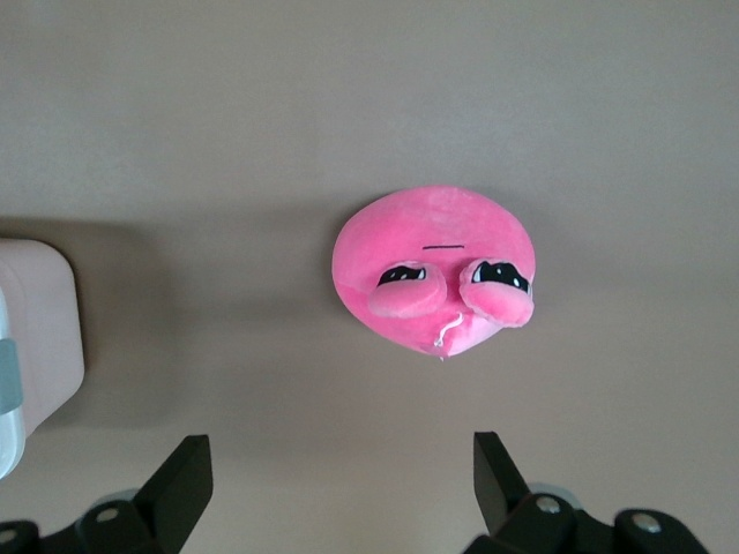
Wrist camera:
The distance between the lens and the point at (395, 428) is 542 mm.
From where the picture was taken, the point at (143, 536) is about 96 mm away.
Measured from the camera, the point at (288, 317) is 514 mm away.
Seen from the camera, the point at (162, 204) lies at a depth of 489 mm.
